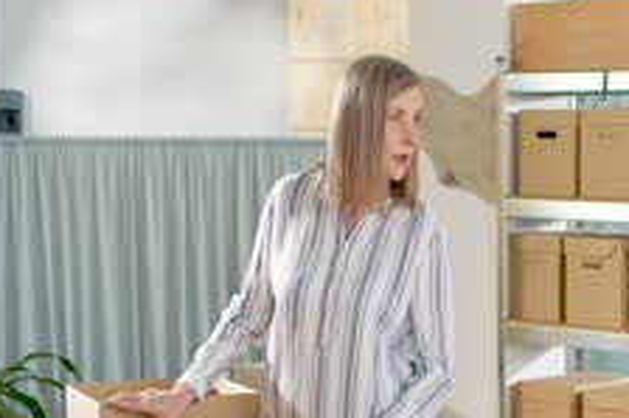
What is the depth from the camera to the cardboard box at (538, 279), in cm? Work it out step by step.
Edge pixels: (535, 233), (535, 323)
Actual size across the line of sight ≈ 26.6 cm
Apparent size = 323 - 233 = 90 px
Focal length ≈ 1900 px
Distance from the camera = focal length × actual size / apparent size = 1900 × 26.6 / 90 = 561.6 cm
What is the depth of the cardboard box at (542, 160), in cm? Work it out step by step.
Edge pixels: (546, 109), (546, 199)
Actual size across the line of sight ≈ 26.4 cm
Apparent size = 199 - 109 = 90 px
Distance from the camera = focal length × actual size / apparent size = 1900 × 26.4 / 90 = 557.3 cm
